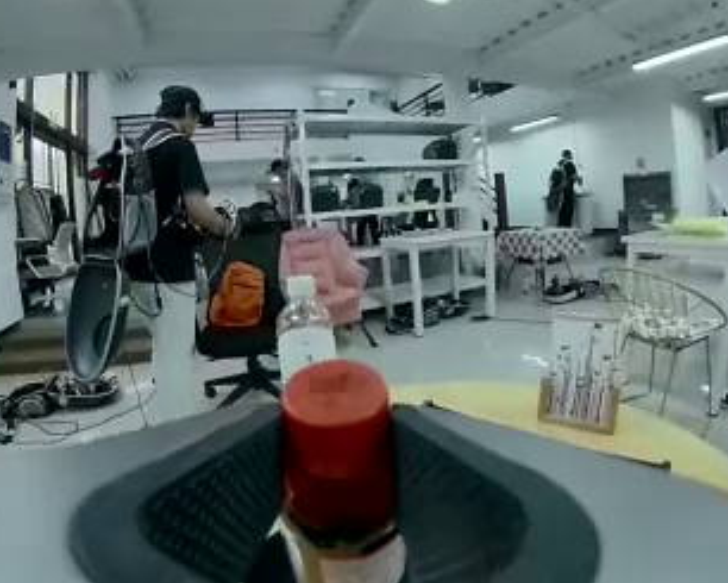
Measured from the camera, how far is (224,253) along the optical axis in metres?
2.062

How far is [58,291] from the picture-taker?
10.937 feet

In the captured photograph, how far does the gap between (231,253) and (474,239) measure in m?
1.953

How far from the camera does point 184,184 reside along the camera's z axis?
4.289 feet

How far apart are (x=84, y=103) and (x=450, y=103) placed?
7.235 meters

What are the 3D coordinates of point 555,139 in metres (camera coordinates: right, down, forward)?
(2.929, -2.203, 4.777)

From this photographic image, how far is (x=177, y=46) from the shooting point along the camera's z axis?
2.640m

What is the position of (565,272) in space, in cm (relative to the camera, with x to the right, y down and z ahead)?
(218.8, -15.6, 367.6)

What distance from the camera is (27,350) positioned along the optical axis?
2.316 m

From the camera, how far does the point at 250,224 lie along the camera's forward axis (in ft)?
7.151

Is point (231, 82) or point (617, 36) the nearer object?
point (617, 36)

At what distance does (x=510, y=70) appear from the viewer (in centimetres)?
386.1

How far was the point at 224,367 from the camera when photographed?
2.367 metres

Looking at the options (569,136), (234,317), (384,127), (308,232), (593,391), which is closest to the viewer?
(593,391)

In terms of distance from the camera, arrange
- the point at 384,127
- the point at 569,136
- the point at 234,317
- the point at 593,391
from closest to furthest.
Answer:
the point at 593,391 < the point at 234,317 < the point at 384,127 < the point at 569,136

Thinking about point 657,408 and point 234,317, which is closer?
point 657,408

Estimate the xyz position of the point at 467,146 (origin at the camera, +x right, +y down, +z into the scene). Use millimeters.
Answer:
(1148, -1553, 3640)

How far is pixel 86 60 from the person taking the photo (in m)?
2.363

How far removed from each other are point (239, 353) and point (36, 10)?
3.230 m

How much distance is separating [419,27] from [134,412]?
13.446ft

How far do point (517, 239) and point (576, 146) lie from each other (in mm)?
2433

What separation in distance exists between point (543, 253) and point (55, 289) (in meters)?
5.344

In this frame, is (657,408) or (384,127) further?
(384,127)
